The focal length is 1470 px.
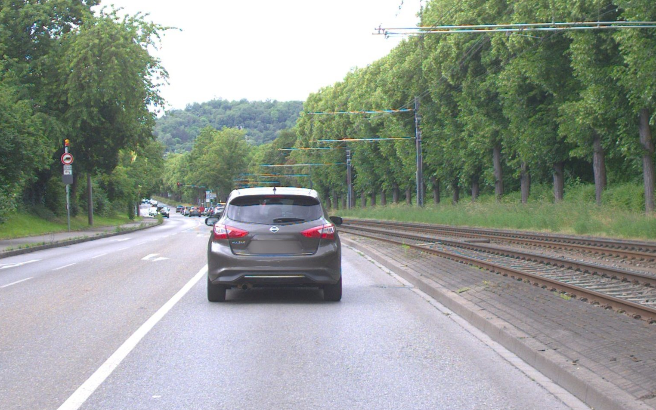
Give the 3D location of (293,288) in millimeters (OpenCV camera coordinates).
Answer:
(-453, 1077, 19255)

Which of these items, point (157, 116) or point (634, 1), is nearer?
point (634, 1)

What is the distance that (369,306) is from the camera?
1884 cm

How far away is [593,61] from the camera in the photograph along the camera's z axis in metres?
53.5

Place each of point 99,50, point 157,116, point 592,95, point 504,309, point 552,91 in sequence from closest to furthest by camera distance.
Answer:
1. point 504,309
2. point 592,95
3. point 552,91
4. point 99,50
5. point 157,116

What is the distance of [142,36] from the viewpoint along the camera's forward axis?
78.0 m

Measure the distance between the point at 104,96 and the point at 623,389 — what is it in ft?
231

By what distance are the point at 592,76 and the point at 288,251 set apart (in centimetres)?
4181

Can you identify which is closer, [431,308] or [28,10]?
[431,308]

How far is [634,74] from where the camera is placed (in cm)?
4791

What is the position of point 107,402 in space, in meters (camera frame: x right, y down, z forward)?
(-1.51, 1.34, 10.08)

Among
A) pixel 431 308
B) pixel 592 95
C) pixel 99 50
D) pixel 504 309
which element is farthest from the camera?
pixel 99 50

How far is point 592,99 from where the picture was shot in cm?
5779

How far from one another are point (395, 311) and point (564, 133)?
4987 cm

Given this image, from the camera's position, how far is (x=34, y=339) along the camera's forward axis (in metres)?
14.4

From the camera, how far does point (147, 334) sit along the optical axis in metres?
14.9

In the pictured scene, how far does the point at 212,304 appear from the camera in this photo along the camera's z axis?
61.9 ft

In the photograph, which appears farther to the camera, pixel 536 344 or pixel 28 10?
pixel 28 10

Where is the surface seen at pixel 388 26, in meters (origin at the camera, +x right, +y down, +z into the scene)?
(1.63, -4.74, 39.52)

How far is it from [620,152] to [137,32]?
26373mm

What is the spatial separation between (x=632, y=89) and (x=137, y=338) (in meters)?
41.0

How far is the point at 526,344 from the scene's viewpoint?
13.2 meters

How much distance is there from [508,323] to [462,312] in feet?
9.08
